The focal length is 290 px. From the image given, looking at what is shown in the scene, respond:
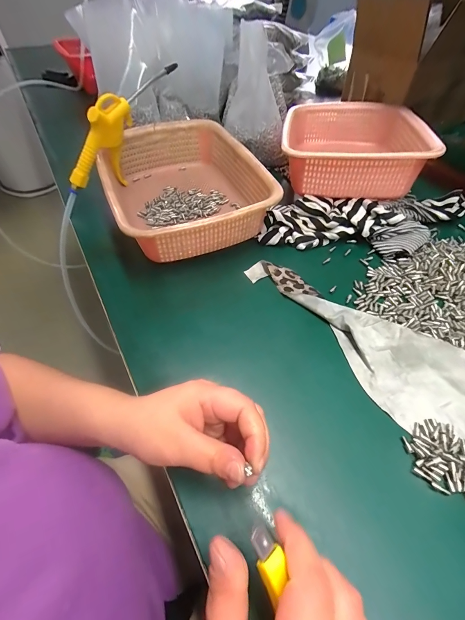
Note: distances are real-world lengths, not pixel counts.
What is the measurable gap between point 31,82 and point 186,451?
1.34 m

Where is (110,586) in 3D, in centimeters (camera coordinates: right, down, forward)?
(-8.3, 18.8, 19.6)

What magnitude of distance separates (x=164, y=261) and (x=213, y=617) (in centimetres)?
33.4

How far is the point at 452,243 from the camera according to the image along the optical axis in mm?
409

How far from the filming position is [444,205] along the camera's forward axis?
45.0 centimetres

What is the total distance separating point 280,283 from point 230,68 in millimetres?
544

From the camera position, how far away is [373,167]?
391 mm

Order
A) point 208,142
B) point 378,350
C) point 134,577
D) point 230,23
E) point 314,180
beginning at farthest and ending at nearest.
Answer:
point 230,23, point 208,142, point 314,180, point 378,350, point 134,577

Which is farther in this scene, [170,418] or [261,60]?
[261,60]

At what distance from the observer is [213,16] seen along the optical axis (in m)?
0.57

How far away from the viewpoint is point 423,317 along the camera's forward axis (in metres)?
0.34

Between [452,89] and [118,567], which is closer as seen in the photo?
[118,567]

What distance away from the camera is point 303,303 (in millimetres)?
348

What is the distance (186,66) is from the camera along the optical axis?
0.56 m

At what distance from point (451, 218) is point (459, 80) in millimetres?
362

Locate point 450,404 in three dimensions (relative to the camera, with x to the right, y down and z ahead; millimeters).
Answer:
(205, 89, 271)

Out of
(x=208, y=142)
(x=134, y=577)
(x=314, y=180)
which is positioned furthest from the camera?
(x=208, y=142)

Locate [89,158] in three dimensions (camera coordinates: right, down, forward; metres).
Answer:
(-0.208, -0.221, 0.422)

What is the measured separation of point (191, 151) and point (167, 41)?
181mm

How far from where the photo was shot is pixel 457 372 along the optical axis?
0.939 ft

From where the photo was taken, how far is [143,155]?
0.52 metres

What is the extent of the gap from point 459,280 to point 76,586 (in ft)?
1.56

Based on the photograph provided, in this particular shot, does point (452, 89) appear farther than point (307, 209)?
Yes
